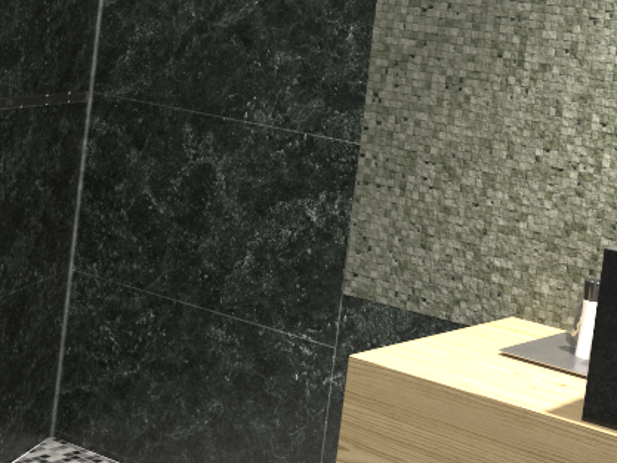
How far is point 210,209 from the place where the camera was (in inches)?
150

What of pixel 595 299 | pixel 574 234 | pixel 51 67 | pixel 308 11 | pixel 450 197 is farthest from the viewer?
pixel 51 67

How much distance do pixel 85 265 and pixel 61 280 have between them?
0.08 meters

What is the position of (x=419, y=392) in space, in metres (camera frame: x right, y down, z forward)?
(0.22, 0.32, 2.58)

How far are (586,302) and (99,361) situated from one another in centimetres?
181

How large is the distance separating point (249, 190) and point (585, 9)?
116cm

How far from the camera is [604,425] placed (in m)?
2.34

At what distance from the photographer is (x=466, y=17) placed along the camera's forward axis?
3200 millimetres

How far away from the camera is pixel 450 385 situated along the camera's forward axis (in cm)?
253

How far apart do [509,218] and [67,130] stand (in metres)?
1.47

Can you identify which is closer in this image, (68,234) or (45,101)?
(45,101)

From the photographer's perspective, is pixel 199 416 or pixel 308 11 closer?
pixel 308 11

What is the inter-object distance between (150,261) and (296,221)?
0.57 metres

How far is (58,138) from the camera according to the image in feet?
12.9

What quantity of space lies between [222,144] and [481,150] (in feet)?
2.85

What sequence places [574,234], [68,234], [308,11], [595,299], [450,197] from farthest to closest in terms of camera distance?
[68,234] → [308,11] → [450,197] → [574,234] → [595,299]

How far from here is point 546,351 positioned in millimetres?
2850

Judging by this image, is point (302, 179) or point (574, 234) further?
point (302, 179)

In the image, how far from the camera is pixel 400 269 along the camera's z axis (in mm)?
3381

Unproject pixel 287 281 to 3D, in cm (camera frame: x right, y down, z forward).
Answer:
(-5, 13, 363)

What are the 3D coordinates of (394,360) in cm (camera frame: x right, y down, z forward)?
(18, 26, 267)

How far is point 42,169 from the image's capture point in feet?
12.7

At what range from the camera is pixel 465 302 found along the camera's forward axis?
326 centimetres
